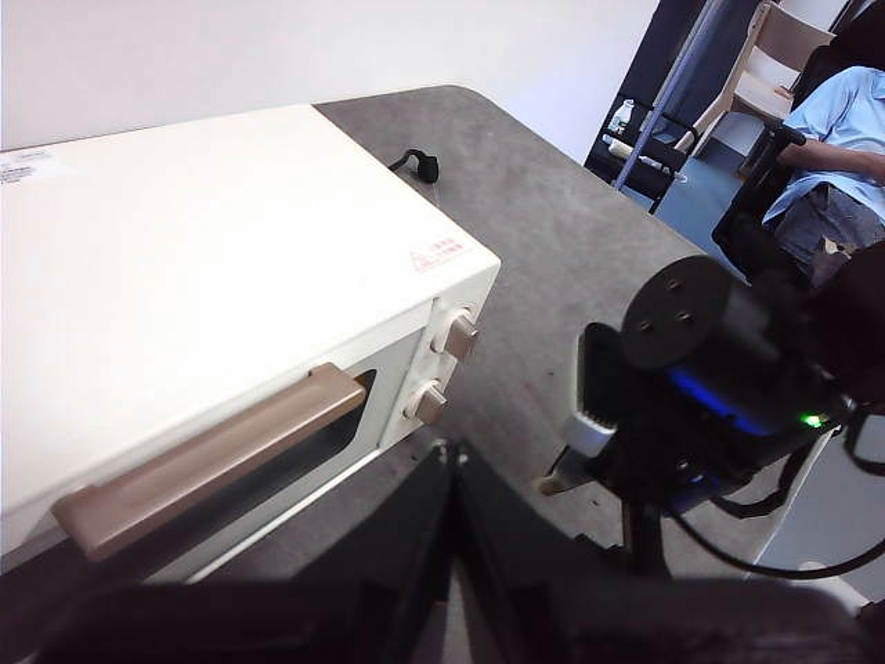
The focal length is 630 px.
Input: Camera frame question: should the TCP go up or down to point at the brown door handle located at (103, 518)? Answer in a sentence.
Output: The answer is down.
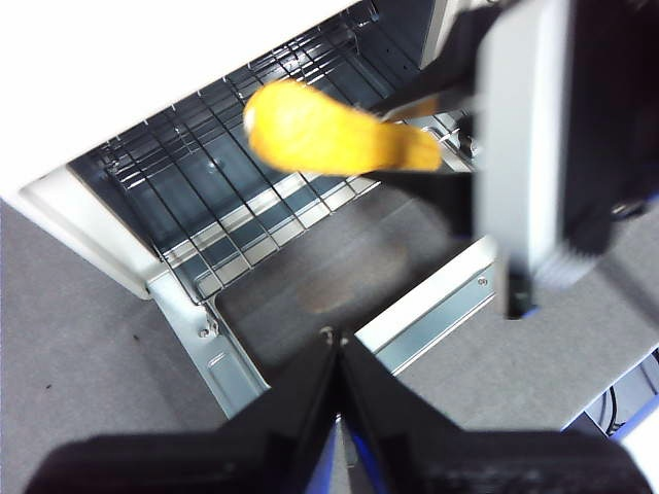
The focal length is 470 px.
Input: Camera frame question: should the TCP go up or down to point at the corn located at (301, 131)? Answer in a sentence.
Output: The answer is up.
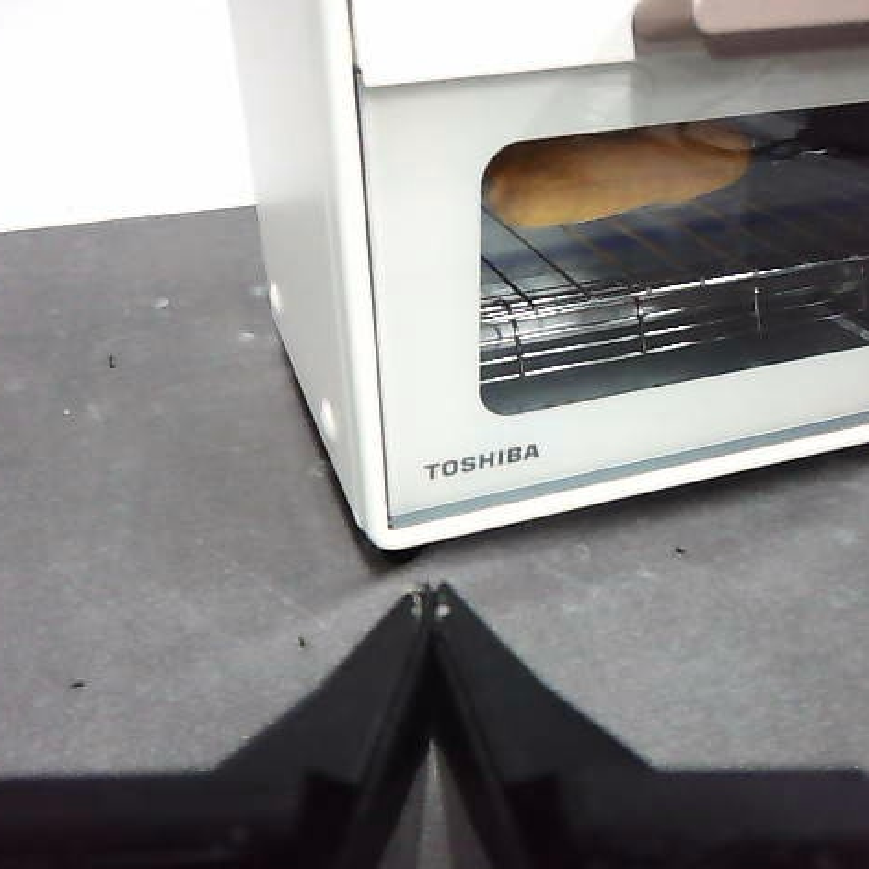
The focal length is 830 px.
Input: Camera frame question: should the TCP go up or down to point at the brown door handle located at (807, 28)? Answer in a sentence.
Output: The answer is up.
